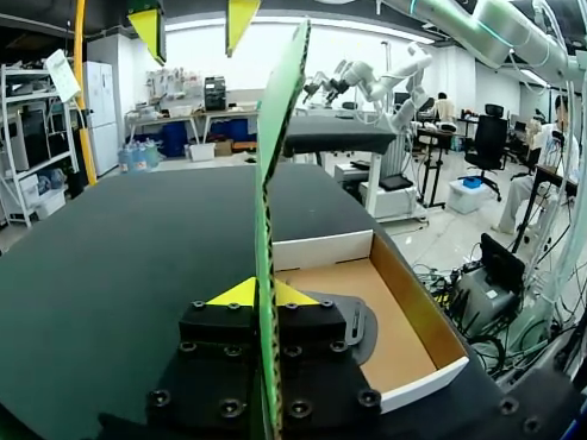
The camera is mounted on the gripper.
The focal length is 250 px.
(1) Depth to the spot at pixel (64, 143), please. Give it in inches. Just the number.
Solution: 90.3
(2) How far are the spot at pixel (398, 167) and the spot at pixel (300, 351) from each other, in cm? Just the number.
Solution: 209.9
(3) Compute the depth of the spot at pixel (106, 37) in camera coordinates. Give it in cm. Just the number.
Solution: 272.2
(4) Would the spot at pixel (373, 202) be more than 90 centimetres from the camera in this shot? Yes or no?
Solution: Yes.
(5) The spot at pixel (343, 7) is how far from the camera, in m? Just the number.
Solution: 3.494
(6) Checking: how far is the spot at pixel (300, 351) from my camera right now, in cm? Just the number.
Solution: 6.9
